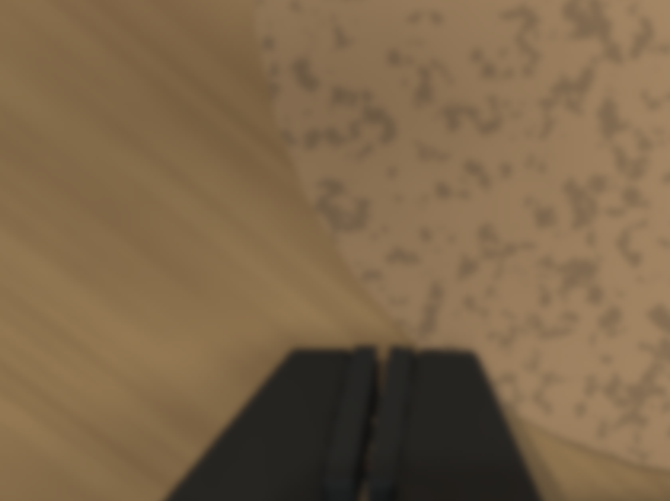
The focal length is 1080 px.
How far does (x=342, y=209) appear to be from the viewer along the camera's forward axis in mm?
100

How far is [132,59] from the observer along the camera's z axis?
10.2 cm

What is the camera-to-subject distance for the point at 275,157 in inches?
4.08

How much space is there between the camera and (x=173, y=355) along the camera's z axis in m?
0.115

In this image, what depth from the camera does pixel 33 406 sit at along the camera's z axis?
0.393 ft

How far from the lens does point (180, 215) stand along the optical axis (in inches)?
4.24
